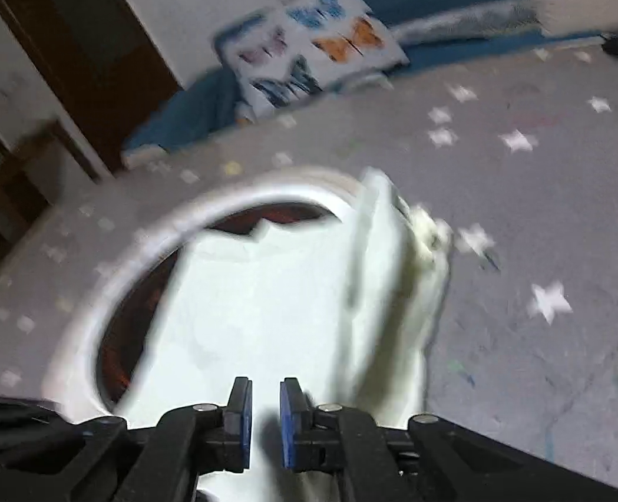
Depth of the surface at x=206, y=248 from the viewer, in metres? 0.335 m
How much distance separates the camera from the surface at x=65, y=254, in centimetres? 57.0 cm
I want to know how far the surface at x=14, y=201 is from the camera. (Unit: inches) 108.7 in
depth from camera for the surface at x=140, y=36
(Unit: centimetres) 206.1 cm
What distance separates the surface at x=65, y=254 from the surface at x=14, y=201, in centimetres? 290.2 cm
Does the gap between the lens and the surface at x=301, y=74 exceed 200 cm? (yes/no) no
